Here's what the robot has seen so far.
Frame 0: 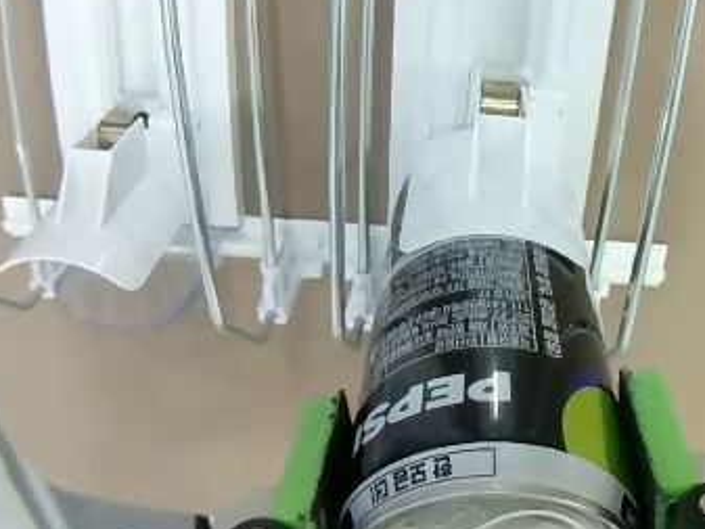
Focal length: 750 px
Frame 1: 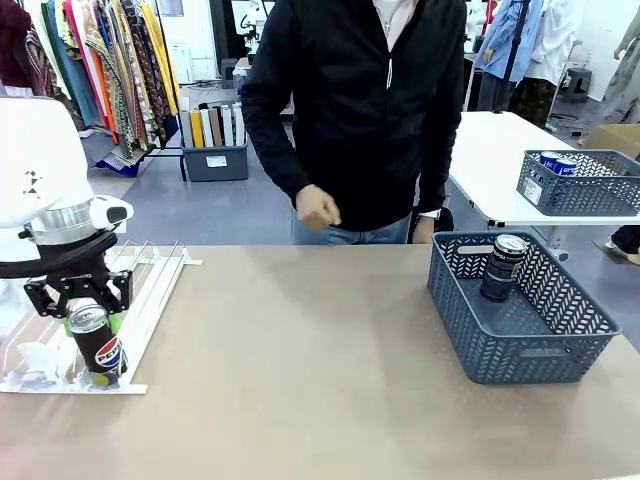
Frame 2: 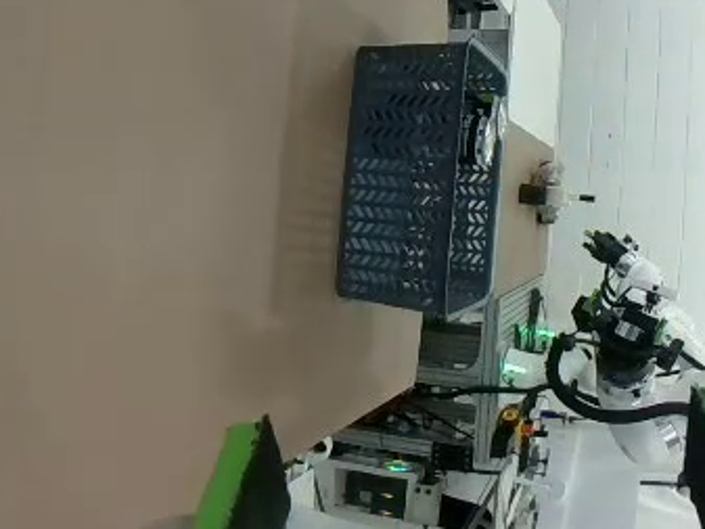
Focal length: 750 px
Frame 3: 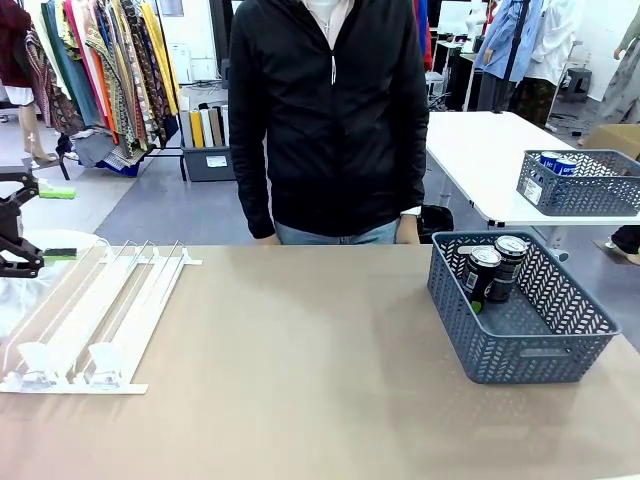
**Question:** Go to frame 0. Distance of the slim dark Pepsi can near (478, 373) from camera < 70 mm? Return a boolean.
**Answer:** false

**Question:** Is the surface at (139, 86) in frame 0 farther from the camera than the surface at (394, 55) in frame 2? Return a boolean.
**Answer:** false

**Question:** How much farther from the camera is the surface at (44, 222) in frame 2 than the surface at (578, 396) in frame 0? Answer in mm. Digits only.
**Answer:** 288

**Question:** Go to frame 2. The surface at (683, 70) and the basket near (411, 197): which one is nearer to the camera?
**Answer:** basket near (411, 197)

